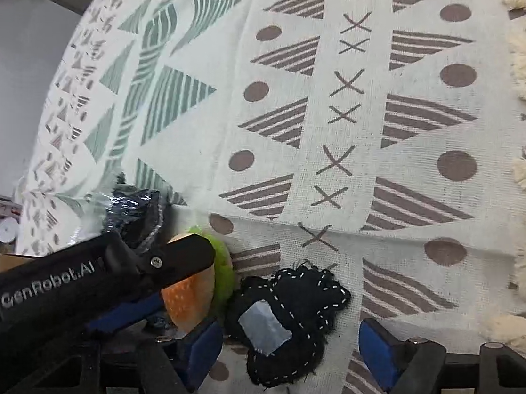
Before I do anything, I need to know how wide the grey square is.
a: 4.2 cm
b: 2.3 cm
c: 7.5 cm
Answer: b: 2.3 cm
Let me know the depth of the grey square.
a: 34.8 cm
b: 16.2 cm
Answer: b: 16.2 cm
